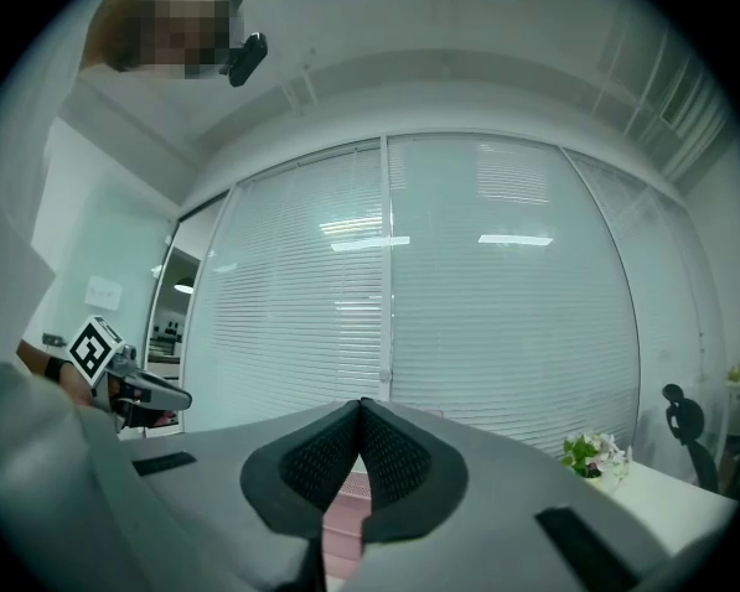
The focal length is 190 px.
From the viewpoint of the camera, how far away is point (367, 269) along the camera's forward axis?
2.246 feet

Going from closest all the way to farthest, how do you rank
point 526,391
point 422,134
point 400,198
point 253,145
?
1. point 526,391
2. point 400,198
3. point 422,134
4. point 253,145

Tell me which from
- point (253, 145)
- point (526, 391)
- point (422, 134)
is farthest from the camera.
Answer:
point (253, 145)

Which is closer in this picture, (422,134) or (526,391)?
(526,391)

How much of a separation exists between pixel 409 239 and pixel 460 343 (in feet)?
1.352

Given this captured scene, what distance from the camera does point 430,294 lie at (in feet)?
2.005

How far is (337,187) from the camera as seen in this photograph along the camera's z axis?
0.869 metres

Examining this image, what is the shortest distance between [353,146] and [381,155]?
9.03 inches

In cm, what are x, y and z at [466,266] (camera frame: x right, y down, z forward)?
(33.9, -10.3, 61.6)

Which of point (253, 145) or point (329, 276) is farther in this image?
point (253, 145)

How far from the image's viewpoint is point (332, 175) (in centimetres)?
91.5

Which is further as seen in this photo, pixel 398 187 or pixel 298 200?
pixel 298 200

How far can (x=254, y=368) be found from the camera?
65.0cm

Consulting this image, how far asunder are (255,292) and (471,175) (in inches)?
44.98

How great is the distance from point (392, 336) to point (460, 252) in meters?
0.389

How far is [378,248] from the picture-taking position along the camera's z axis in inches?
27.72

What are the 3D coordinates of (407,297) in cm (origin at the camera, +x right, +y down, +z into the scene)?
(12.5, 0.6, 62.2)

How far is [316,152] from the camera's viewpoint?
1019mm

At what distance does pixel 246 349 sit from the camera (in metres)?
0.684

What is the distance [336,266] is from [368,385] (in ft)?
1.469

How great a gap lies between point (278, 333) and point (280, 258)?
347 millimetres

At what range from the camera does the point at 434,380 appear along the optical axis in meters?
0.525

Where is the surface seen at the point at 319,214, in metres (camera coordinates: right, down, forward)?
(-0.238, -0.387, 0.831)
